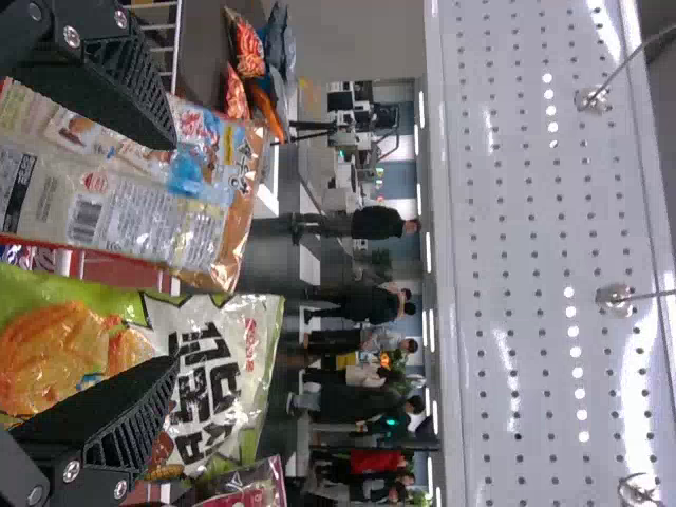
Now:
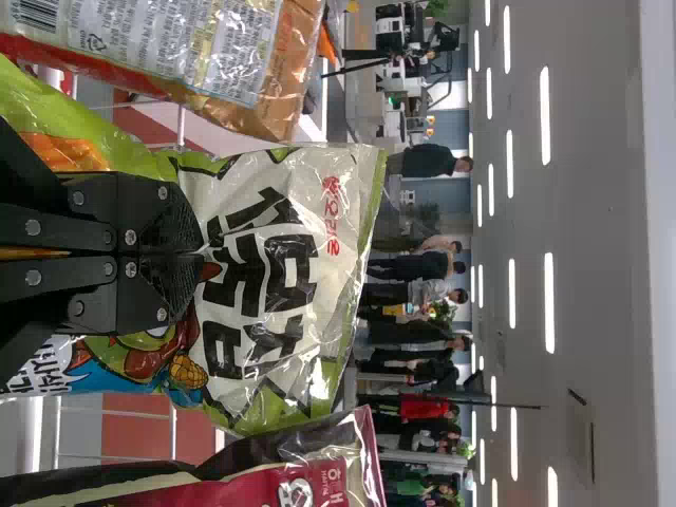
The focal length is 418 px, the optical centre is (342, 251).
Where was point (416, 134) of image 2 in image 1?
[367, 184]
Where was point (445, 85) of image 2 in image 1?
[393, 139]
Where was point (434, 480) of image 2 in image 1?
out of view
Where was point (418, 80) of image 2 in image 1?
[368, 135]
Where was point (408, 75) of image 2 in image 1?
[358, 131]
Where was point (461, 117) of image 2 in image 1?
[409, 168]
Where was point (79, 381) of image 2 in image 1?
hidden
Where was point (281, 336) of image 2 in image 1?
[224, 426]
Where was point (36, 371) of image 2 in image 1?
hidden
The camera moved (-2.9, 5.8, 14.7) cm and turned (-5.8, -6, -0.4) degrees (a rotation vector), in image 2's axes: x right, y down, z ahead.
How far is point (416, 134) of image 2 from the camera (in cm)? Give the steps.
Match in image 1: (367, 184)
Lens distortion: small
Corrected for the turn = (367, 184) rotated by (5.8, 6, 0.4) degrees = (413, 139)
Shift in y = 139 − 134 = 5 px, too small to triangulate
Estimated depth ≈ 649.4 cm
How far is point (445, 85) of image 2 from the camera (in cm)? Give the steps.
Match in image 1: (393, 139)
Lens distortion: small
Corrected for the turn = (393, 139) rotated by (5.8, 6, 0.4) degrees = (442, 90)
Shift in y = 90 − 85 = 5 px, too small to triangulate
Estimated depth ≈ 623.1 cm
